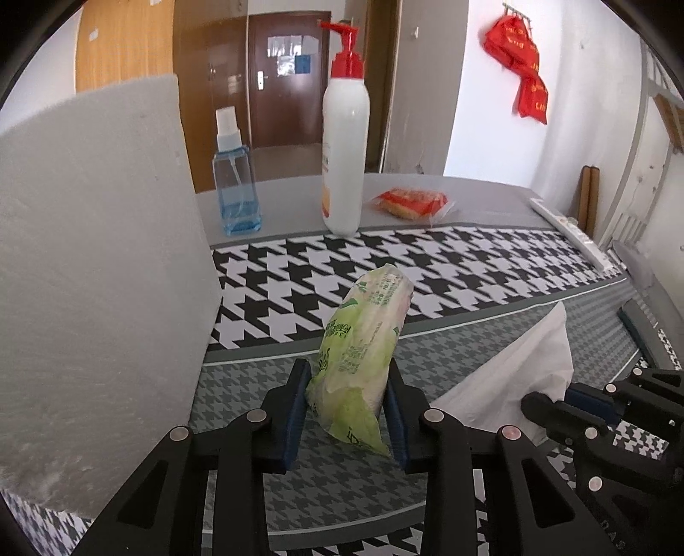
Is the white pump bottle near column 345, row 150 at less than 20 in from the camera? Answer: Yes
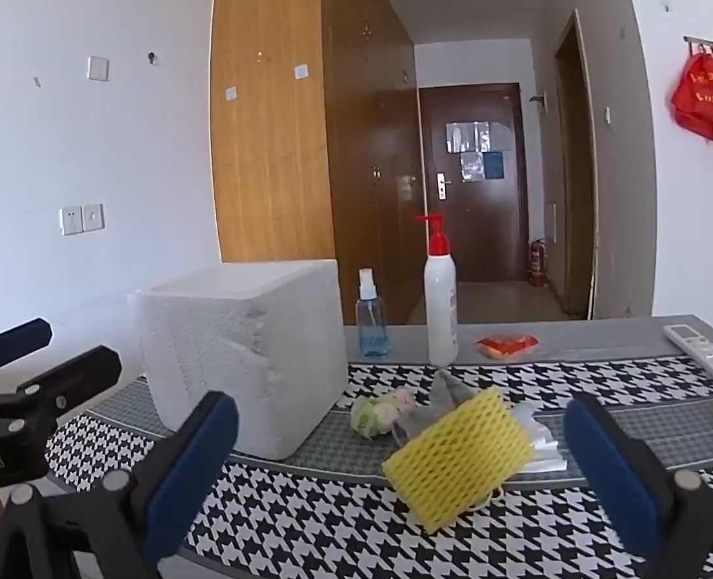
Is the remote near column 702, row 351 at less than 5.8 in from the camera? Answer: No
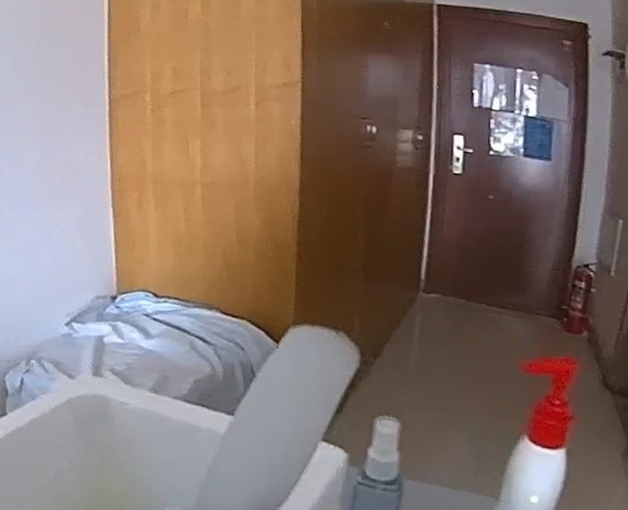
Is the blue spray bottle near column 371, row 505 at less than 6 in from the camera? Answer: No
